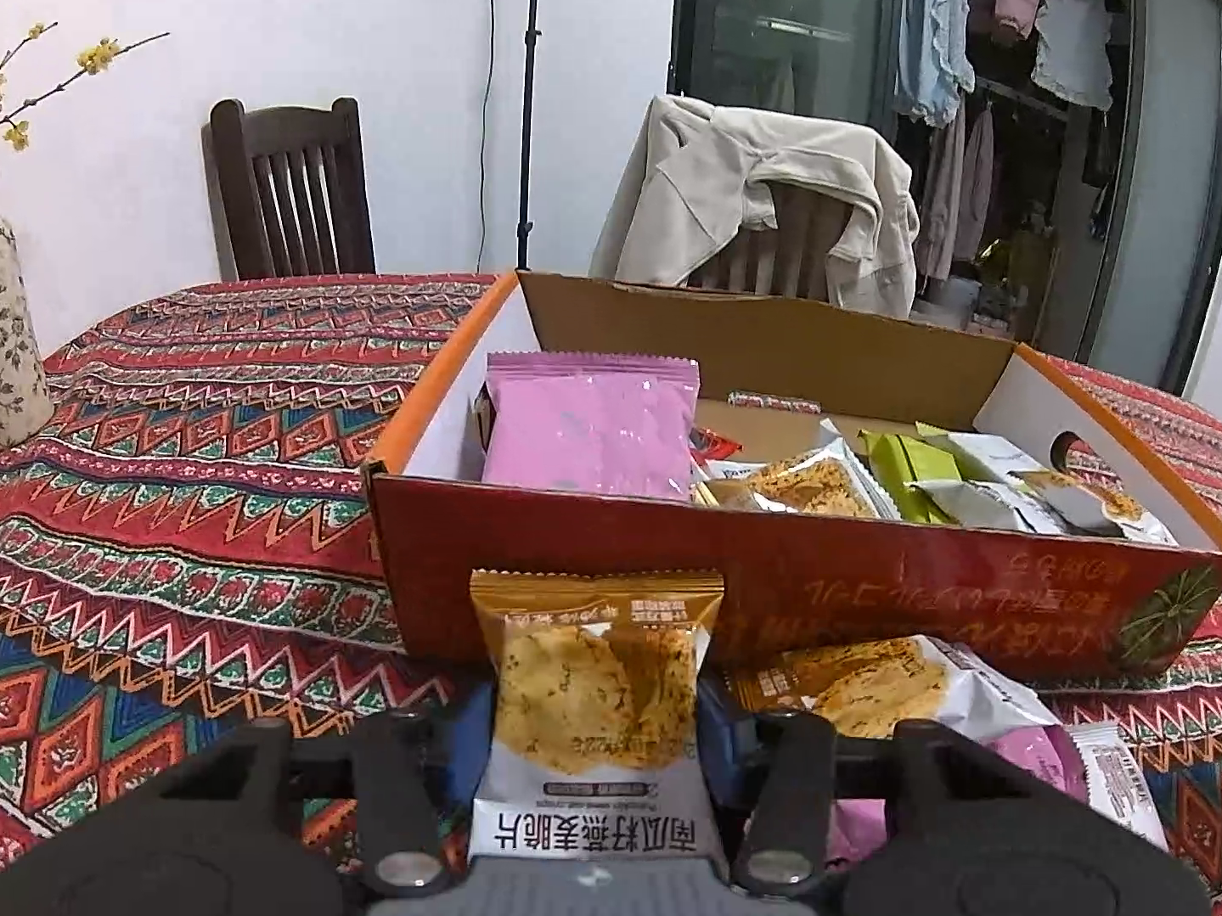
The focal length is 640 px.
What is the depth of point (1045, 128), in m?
2.34
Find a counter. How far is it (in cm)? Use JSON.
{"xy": [176, 490], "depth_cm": 26.5}
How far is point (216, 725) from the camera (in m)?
0.17
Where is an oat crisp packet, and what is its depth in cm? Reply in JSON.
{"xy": [596, 692], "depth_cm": 13.5}
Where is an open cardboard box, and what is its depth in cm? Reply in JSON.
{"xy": [771, 557], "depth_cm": 15.9}
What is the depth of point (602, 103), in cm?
146.6
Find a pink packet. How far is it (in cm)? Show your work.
Location: (592, 425)
Edge pixels: (493, 418), (691, 430)
Size in pixels = sqrt((691 - 493)^2 + (430 - 418)^2) = 198 px
True size: about 6.4 cm
Depth = focal length * true size / size in pixels = 640 * 6.4 / 198 = 20.7 cm
